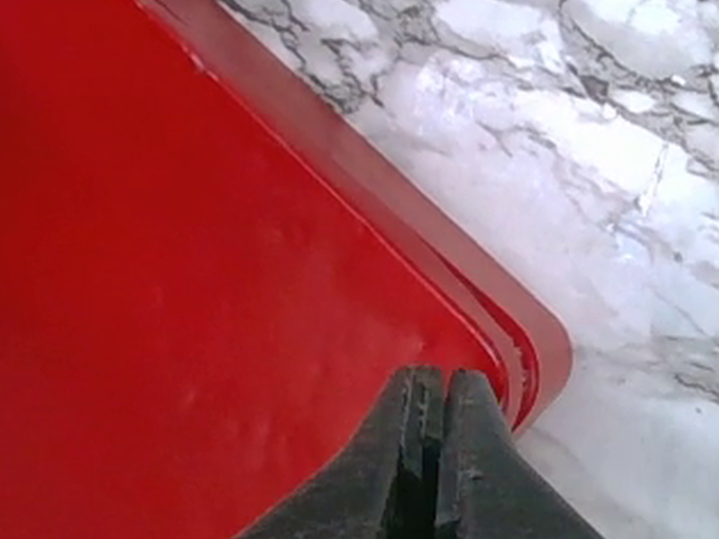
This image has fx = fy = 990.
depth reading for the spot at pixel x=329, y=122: 236 mm
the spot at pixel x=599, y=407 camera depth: 231 mm
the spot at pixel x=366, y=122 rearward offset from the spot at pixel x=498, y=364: 85 mm
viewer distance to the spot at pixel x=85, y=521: 197 mm
